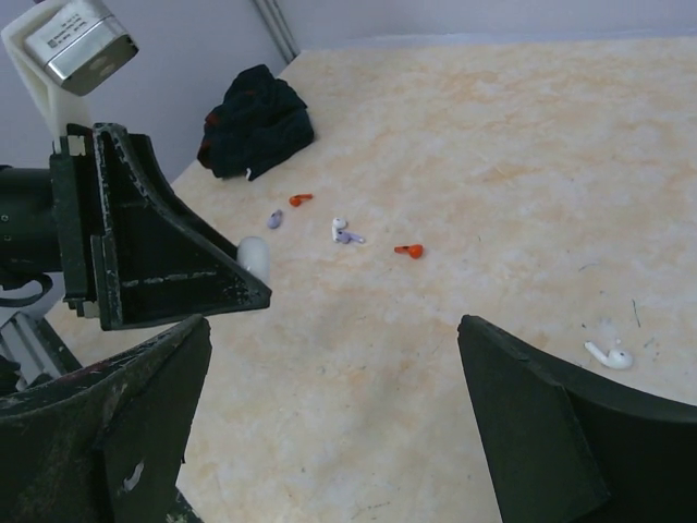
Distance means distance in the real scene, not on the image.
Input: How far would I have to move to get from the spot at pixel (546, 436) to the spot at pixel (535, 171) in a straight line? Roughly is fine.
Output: My estimate is 17 inches.
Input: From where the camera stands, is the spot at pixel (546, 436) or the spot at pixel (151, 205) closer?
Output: Looks like the spot at pixel (546, 436).
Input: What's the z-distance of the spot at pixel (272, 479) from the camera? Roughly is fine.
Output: 15 inches or so.
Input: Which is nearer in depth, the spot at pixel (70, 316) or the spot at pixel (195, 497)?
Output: The spot at pixel (195, 497).
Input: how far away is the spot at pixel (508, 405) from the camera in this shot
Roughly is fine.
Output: The camera is 4 inches from the spot at pixel (508, 405).
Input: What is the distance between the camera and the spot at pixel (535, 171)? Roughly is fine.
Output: Depth: 18 inches.
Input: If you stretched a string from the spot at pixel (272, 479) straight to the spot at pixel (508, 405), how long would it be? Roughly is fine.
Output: About 13 inches.
